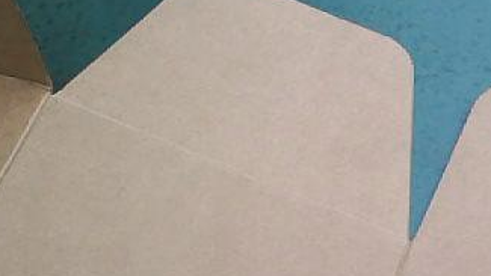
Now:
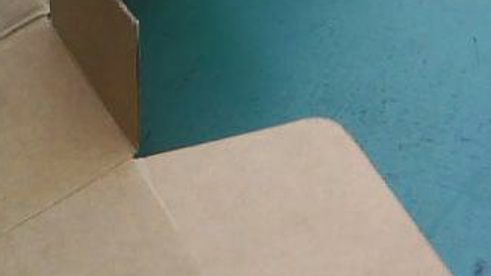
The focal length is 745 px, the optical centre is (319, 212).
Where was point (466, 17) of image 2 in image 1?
out of view
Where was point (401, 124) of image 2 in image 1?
[418, 52]
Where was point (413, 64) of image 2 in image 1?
out of view
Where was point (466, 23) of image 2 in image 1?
out of view
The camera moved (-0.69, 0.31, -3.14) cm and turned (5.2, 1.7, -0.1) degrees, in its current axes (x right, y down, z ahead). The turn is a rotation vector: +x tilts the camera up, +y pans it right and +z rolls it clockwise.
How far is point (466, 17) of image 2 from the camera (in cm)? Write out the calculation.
Match in image 1: out of view, so can't triangulate
Depth by eye ≈ 45.1 cm
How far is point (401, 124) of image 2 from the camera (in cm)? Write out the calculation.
Match in image 1: (418, 52)
Lens distortion: small
Corrected for the turn = (418, 52) rotated by (-5.2, -1.7, 0.1) degrees = (394, 122)
Parallax in x = 394 − 401 = -7 px, too small to triangulate
Depth by eye ≈ 41.8 cm
